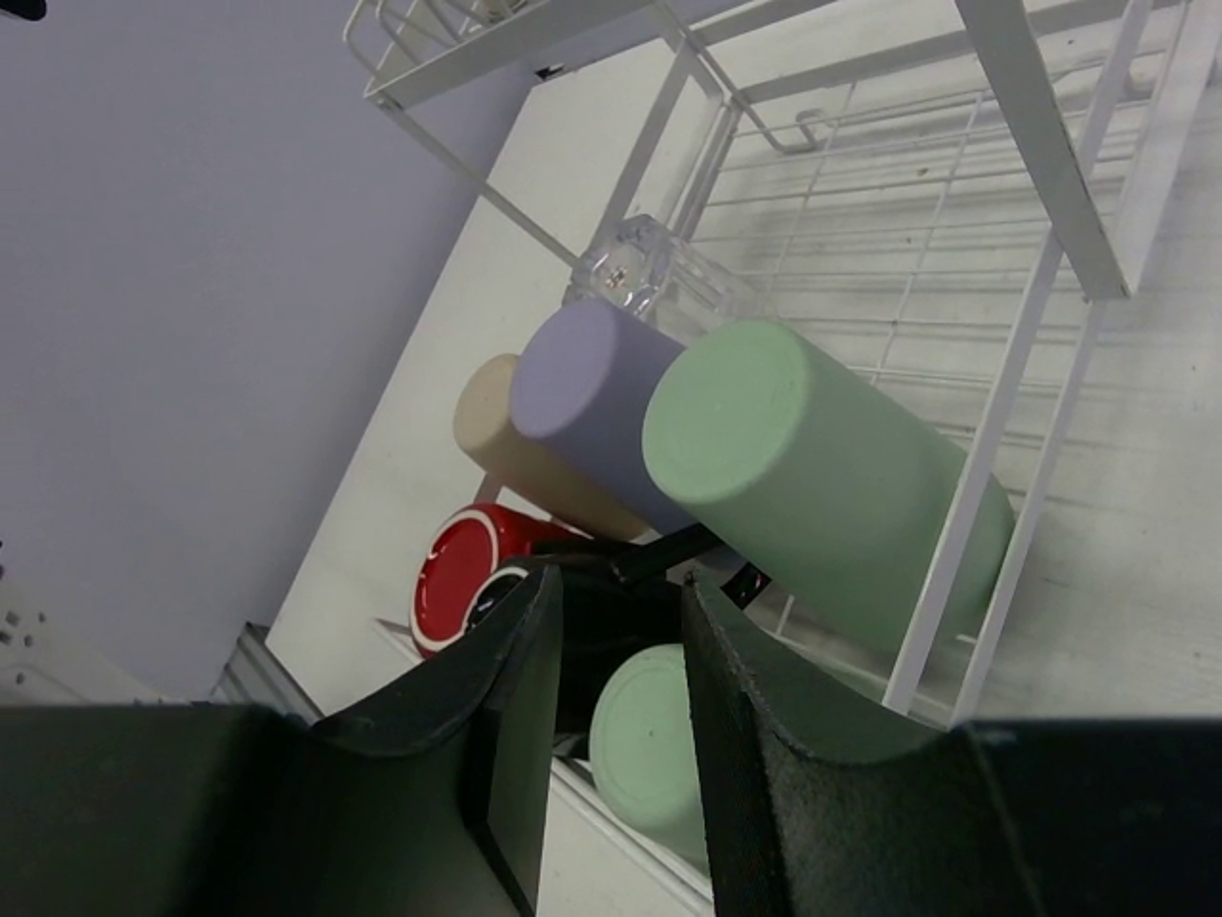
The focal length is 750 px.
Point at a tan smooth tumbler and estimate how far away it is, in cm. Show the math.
Pixel: (520, 463)
Edge pixels: (471, 379), (585, 529)
Apparent span = sqrt((585 - 471)^2 + (529 - 379)^2) = 188 px
Actual span ≈ 9.5 cm
Depth = focal length * actual span / apparent span = 750 * 9.5 / 188 = 37.9 cm
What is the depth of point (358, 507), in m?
0.761
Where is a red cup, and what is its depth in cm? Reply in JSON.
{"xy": [485, 533], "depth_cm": 35.3}
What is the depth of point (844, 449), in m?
0.209
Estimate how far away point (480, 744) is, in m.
0.069
